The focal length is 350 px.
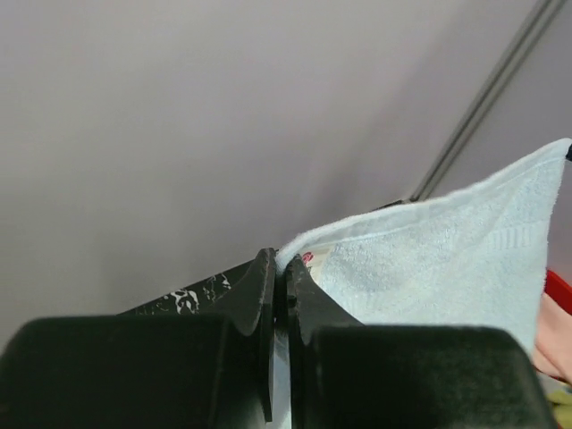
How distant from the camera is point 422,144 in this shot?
0.74 meters

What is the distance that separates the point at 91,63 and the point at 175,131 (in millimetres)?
109

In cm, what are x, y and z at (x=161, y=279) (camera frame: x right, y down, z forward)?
(-21.1, 10.3, 58.1)

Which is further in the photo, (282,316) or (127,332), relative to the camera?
(282,316)

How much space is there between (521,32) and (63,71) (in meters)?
0.71

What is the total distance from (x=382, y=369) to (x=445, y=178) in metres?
0.92

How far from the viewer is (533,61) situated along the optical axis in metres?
0.63

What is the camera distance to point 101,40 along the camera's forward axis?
0.28 m

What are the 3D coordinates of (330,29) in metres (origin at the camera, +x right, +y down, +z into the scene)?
(0.049, -0.216, 0.396)

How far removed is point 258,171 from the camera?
0.51 meters

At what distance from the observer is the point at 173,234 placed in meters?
0.51

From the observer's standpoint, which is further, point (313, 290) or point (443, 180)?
point (443, 180)

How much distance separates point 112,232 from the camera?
17.49 inches

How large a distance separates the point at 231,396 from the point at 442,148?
86.8 centimetres

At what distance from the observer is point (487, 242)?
263mm

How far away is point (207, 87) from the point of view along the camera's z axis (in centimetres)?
36.6

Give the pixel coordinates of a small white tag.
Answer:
(307, 259)

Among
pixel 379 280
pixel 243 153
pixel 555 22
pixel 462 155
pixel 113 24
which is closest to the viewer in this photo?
pixel 379 280
